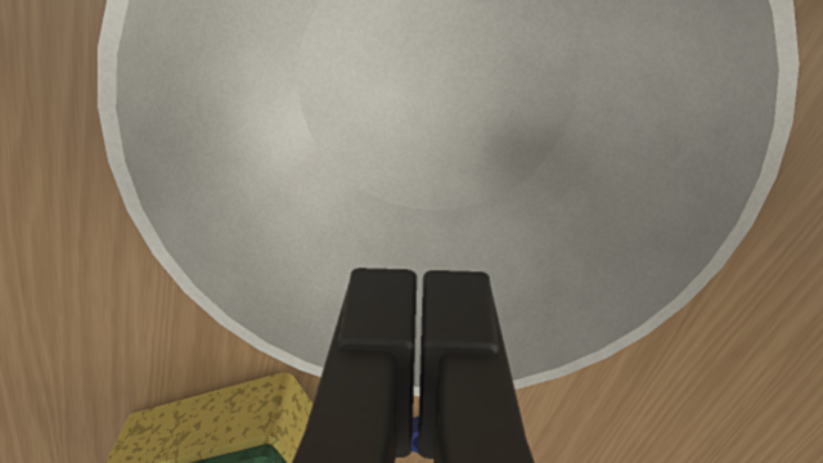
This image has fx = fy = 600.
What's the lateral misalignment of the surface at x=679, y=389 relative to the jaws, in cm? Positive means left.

-8.6

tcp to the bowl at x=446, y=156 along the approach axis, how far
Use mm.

67

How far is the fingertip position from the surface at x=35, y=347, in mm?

161

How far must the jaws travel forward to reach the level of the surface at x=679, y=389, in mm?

70

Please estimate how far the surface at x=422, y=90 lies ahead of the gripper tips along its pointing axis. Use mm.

67

